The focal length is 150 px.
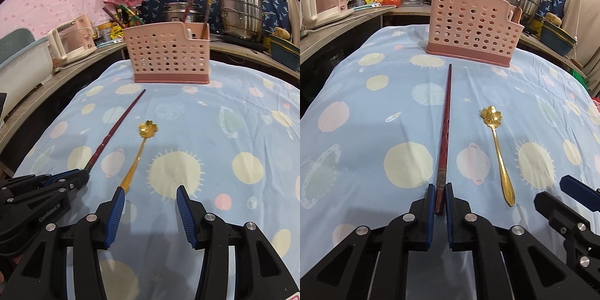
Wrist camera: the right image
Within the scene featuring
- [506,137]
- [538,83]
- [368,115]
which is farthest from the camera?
[538,83]

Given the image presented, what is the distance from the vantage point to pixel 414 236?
0.227 feet

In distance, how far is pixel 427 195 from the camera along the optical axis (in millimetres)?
102

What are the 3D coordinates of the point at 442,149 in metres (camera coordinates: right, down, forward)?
(-0.007, -0.001, 0.148)

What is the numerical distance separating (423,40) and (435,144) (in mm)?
291

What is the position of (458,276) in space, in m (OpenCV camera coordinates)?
(0.009, 0.099, 0.090)

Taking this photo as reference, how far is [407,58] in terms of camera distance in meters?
0.23

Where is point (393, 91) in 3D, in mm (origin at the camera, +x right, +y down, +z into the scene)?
(-72, -76, 180)

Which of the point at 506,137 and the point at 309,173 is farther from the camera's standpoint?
the point at 506,137

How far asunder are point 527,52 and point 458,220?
1.554 feet

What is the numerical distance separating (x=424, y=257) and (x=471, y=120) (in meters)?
0.15

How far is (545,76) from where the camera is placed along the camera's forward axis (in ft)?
1.02

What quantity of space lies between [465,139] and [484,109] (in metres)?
0.05

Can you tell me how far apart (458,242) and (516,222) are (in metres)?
0.08

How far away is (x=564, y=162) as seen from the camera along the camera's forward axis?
0.17 m

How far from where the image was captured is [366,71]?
0.20m

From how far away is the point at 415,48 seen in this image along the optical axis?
262 mm

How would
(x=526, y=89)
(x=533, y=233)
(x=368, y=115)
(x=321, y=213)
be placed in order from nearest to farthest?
(x=321, y=213) < (x=533, y=233) < (x=368, y=115) < (x=526, y=89)

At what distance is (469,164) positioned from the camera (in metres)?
0.15

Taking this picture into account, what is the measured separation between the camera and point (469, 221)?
0.251ft

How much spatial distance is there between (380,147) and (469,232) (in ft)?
0.37

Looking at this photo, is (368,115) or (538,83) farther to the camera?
(538,83)

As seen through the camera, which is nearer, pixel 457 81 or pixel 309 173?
pixel 309 173
